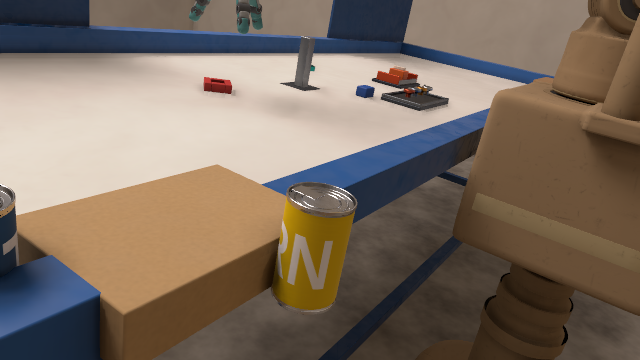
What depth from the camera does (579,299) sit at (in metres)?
2.192

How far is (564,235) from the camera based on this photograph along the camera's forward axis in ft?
2.534

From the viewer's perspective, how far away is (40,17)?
3.684ft

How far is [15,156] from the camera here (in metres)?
0.572

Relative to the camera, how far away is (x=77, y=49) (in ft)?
3.890

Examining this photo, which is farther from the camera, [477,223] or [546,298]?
[546,298]

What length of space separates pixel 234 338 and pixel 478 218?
102.0cm

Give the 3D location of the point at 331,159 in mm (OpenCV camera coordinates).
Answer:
(19, -33, 767)

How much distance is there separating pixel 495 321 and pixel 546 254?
0.265 m

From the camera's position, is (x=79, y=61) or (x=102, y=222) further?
(x=79, y=61)

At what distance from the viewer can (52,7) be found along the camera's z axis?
44.77 inches

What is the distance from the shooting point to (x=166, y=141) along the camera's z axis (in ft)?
2.334

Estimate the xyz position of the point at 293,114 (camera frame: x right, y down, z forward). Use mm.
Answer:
(-55, -137, 994)

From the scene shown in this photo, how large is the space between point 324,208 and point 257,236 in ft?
0.217

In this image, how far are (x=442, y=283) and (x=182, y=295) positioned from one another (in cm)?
194.1

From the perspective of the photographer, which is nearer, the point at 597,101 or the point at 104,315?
the point at 104,315

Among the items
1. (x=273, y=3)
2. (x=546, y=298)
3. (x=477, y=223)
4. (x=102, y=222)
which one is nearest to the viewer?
(x=102, y=222)

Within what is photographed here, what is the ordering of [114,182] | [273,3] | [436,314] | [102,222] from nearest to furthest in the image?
[102,222]
[114,182]
[436,314]
[273,3]

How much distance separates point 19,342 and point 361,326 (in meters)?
1.085

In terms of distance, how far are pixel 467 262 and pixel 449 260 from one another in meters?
0.094

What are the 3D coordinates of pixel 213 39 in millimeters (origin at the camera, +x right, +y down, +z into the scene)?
(-345, -455, 1538)

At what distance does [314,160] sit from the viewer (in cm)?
74.8

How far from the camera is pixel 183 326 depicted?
0.332 meters
